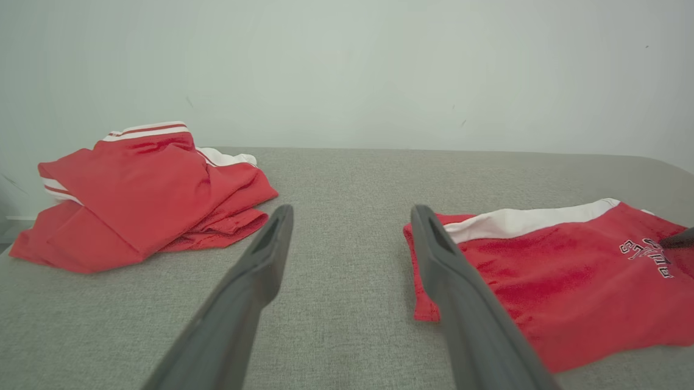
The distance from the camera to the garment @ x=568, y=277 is 0.240 m.
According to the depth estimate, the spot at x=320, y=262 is 0.259 m from the camera.
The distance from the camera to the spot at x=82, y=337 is 0.201 m.
